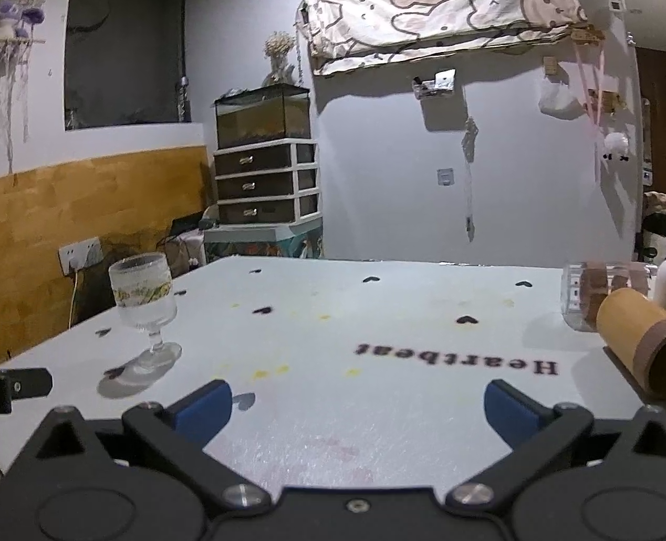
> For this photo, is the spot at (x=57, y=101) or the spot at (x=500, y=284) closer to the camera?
The spot at (x=500, y=284).
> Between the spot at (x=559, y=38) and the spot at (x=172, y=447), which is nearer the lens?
The spot at (x=172, y=447).
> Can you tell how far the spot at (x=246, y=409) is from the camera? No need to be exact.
32cm.
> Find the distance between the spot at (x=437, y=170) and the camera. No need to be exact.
119cm.
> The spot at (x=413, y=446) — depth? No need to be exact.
26cm.
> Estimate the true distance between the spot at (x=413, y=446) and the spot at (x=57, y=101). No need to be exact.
133cm.
